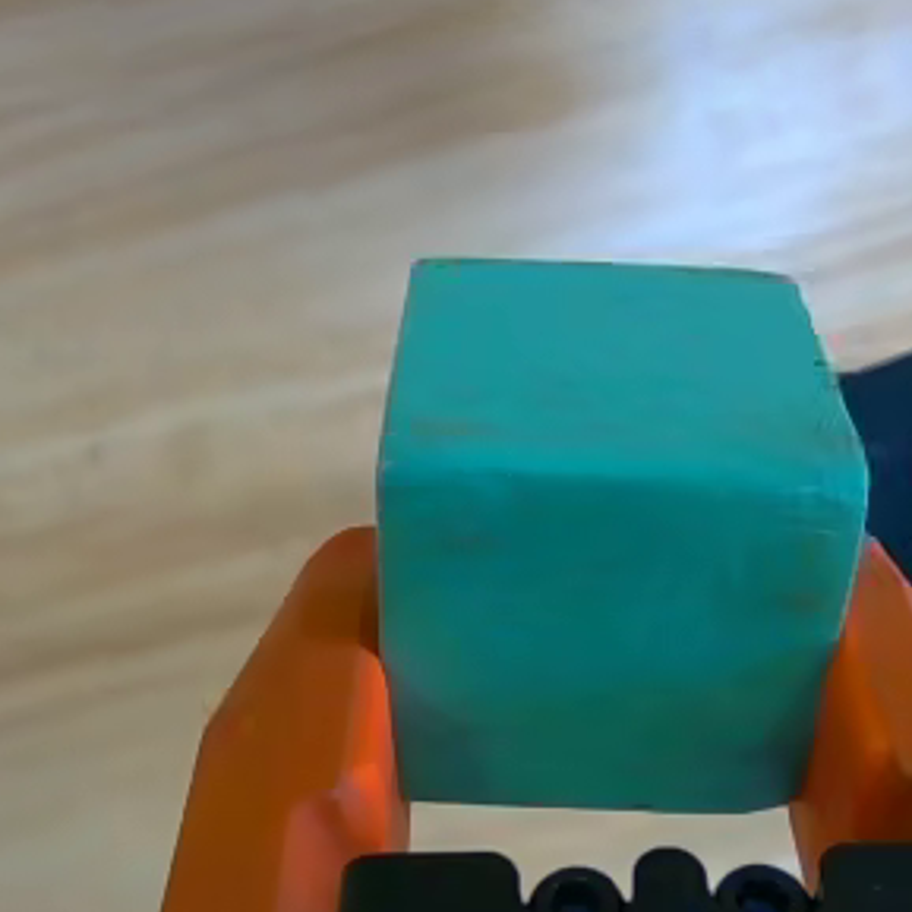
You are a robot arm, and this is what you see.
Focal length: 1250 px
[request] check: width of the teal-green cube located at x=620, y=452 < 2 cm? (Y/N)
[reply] N
